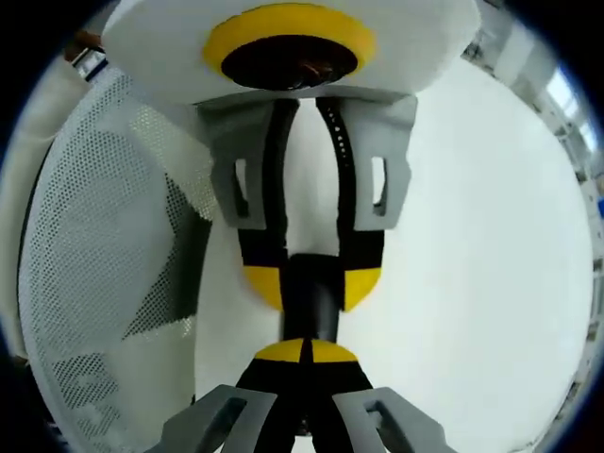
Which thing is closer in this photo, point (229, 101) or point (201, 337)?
point (229, 101)

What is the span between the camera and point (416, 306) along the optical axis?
13.9 cm

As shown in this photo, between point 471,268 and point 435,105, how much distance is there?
0.737 ft

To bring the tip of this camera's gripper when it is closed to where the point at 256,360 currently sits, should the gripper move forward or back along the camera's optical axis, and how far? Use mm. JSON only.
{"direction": "back", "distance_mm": 51}

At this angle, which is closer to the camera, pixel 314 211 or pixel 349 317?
pixel 349 317

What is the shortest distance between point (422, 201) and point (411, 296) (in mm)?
86

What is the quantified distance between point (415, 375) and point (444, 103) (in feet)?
1.14

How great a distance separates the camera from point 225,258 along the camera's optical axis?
0.16 m

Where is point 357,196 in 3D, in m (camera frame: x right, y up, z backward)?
(0.024, 0.020, -0.086)

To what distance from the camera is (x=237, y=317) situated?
0.15 meters

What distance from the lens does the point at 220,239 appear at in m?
0.16

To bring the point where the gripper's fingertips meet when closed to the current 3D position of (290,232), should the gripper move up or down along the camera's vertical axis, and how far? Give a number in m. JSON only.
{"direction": "up", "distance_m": 0.062}

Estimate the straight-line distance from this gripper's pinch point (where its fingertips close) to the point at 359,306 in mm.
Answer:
35

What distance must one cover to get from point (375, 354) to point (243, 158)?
0.16 m

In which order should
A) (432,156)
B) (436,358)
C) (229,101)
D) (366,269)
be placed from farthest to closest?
(432,156) → (436,358) → (366,269) → (229,101)

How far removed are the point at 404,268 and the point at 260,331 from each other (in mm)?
125

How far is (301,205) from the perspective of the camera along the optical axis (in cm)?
16.4

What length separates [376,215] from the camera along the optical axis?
0.295 feet

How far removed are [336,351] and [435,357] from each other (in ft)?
0.39

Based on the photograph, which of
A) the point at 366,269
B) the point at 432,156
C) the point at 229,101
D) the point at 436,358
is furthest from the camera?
the point at 432,156

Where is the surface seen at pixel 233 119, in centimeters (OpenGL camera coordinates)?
(-2.9, 5.1, -6.8)

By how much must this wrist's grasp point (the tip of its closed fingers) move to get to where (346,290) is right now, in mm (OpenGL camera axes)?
(14, 26, 13)

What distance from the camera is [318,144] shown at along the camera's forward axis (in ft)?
0.58

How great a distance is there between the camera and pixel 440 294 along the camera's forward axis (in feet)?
0.45

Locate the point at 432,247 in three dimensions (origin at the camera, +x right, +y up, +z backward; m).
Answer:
(0.112, -0.006, -0.148)

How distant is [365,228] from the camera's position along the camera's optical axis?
3.68 inches
